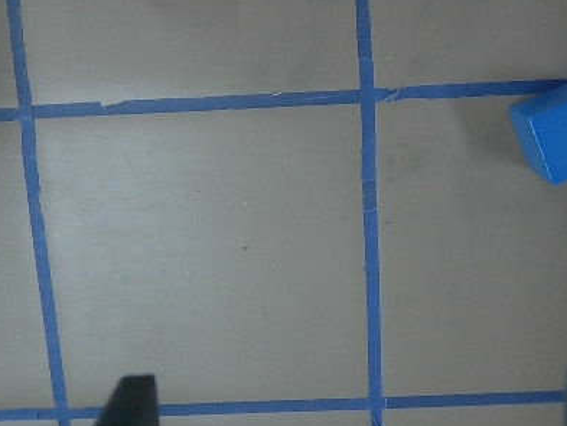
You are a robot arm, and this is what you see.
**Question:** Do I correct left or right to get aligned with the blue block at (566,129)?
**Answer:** right

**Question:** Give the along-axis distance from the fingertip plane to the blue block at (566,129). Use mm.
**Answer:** about 269 mm

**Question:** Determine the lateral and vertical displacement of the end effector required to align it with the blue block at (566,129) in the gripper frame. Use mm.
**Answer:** right 150 mm, then up 38 mm

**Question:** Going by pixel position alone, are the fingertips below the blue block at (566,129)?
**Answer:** yes

